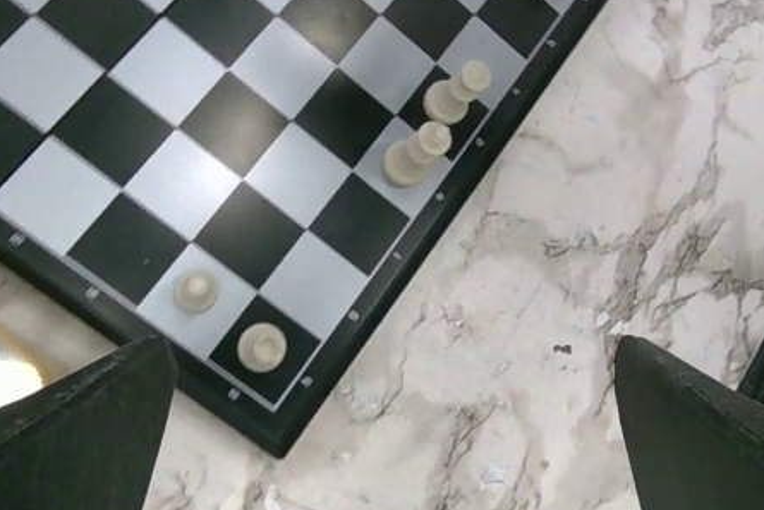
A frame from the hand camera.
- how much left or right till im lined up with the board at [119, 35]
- 4.3 inches to the left
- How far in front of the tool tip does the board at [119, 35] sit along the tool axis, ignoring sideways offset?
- approximately 6.6 inches
